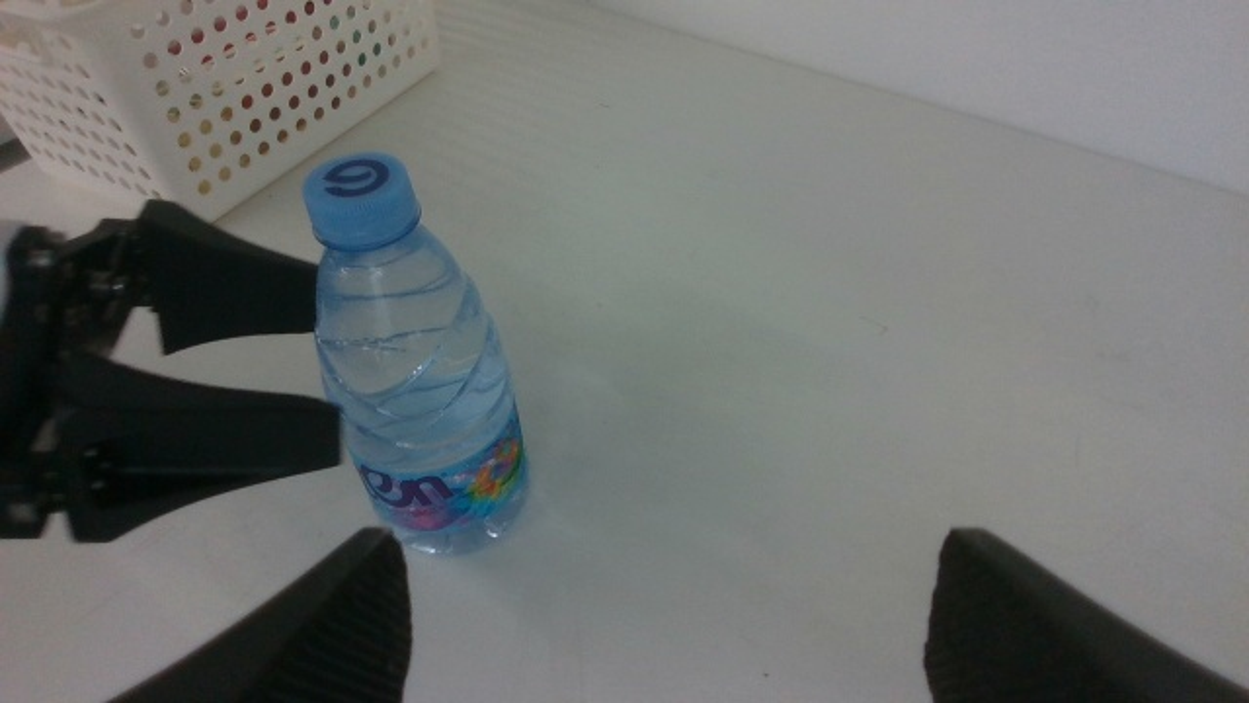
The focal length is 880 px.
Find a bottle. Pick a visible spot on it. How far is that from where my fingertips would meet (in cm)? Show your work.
Where the fingertips would meet: pixel (673, 586), depth: about 11.9 cm
Bottle: pixel (414, 372), depth: about 29.0 cm
Forward = object depth - fingertip depth = 29.0 - 11.9 = 17.1 cm
Right of the fingertips: about -7.5 cm
Down from the fingertips: about -2.5 cm
Distance = sqrt(forward^2 + right^2 + down^2) = sqrt(17.1^2 + (-7.5)^2 + (-2.5)^2) = 18.8 cm
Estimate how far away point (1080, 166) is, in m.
0.525
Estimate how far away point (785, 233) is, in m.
0.502
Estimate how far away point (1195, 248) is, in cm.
46.4
